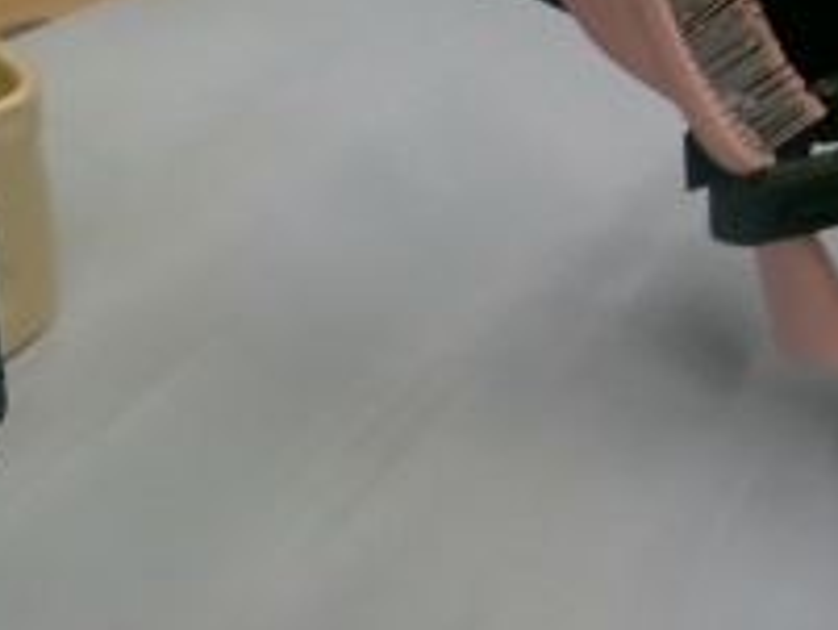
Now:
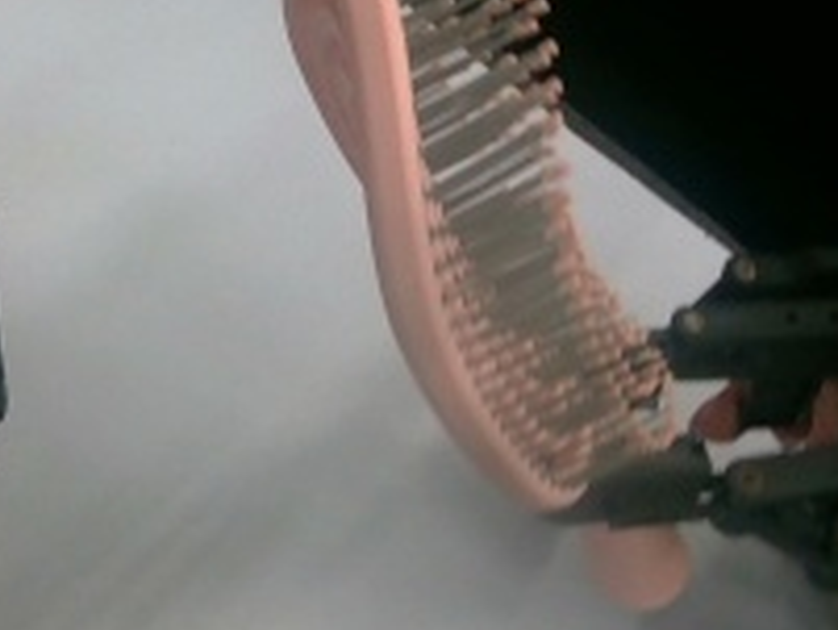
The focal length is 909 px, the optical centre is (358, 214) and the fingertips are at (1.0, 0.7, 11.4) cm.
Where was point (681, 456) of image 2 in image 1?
[833, 164]
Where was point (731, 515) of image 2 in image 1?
out of view
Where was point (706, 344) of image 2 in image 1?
out of view
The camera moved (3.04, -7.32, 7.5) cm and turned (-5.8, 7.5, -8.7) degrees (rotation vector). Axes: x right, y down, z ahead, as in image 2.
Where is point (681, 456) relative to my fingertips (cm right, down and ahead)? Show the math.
In image 1: (833, 164)
Lens distortion: small
With the camera's turn undone = (833, 164) rotated by (5.8, -7.5, 8.7) degrees = (702, 137)
Shift in y = 137 - 456 = -319 px
Pixels from centre = 137 - 214 = -77 px
Depth = (focal length * move down - pixels from centre * move ahead) / shift = (909 * (-7.32) - (-77) * 7.5) / (-319) = (-6653.88 - (-577.5)) / (-319) = -6076.38 / (-319) = 19.0 cm
Right of the camera = (x - centre x) * depth / focal length = (681 - 358) * 19.0 / 909 = 6.8 cm
Down from the camera = (y - centre y) * depth / focal length = (456 - 214) * 19.0 / 909 = 5.1 cm
Offset = (right, down, depth) - fingertips = (6.8, 5.1, 19.0) - (1.0, 0.7, 11.4) = (5.8, 4.4, 7.6) cm
Is that point where the fingertips would close? no
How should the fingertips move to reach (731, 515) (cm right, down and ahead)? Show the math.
In image 1: out of view, so can't triangulate
Estimated depth: about 19.1 cm
Right of the camera = (x - centre x) * depth / focal length = (731 - 358) * 19.1 / 909 = 7.8 cm
Down from the camera = (y - centre y) * depth / focal length = (515 - 214) * 19.1 / 909 = 6.3 cm
Offset = (right, down, depth) - fingertips = (7.8, 6.3, 19.1) - (1.0, 0.7, 11.4) = (6.8, 5.6, 7.7) cm
Is that point where the fingertips would close? no
